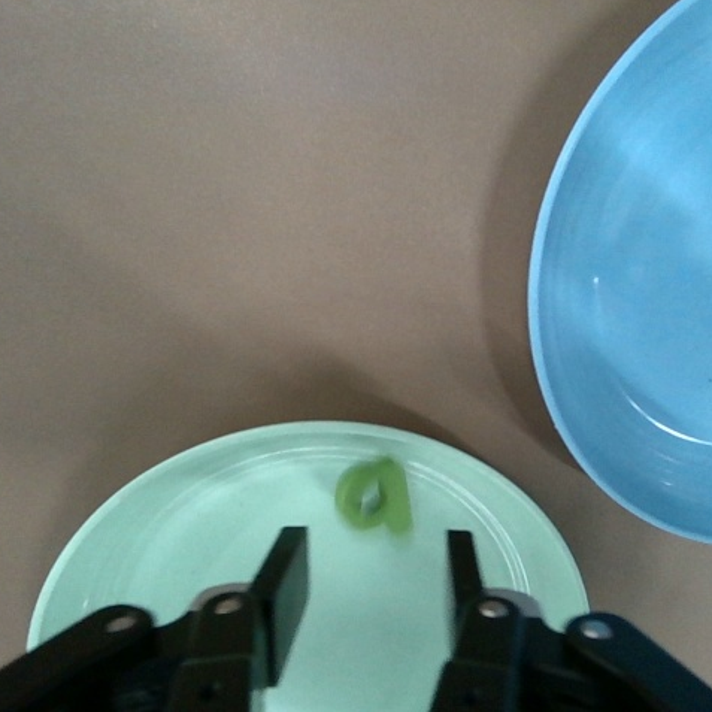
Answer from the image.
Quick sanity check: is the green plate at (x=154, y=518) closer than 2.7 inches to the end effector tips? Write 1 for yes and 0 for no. 0
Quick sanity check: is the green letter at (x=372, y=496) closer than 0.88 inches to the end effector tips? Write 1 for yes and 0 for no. 0
